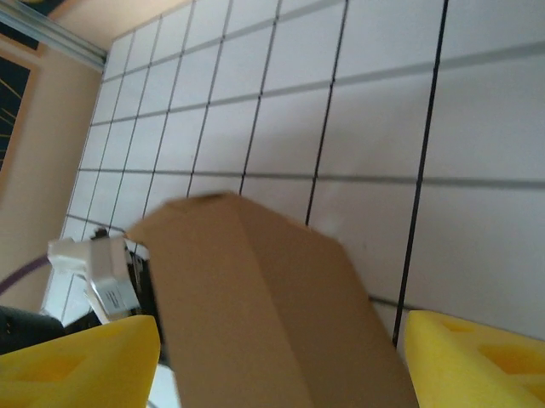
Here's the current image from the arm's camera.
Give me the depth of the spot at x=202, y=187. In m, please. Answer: 0.443 m
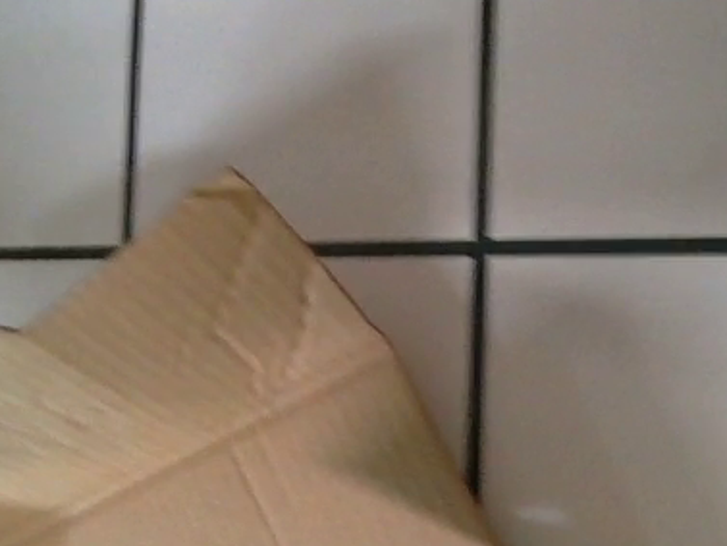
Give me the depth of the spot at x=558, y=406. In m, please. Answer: 0.166 m
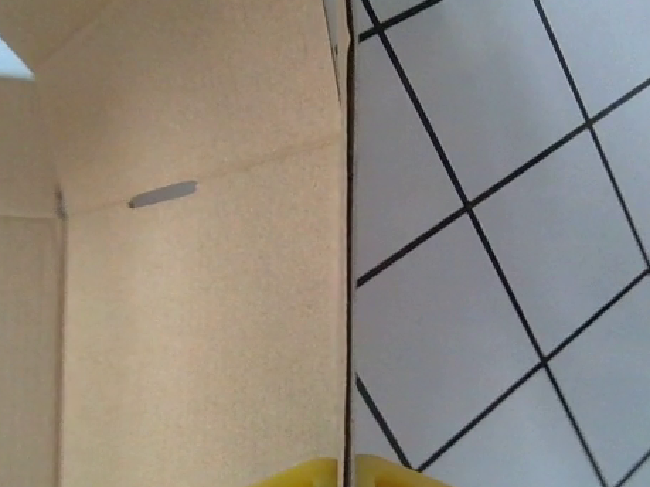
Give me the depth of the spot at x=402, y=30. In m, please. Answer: 0.285 m
